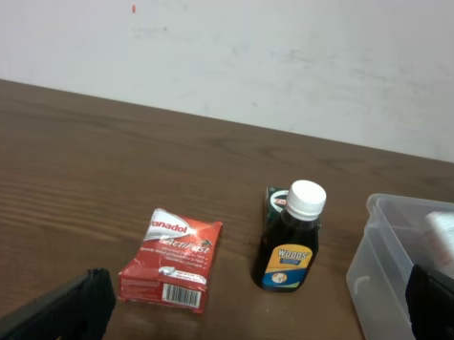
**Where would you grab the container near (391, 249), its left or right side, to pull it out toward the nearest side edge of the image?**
right

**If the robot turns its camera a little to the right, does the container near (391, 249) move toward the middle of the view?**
yes

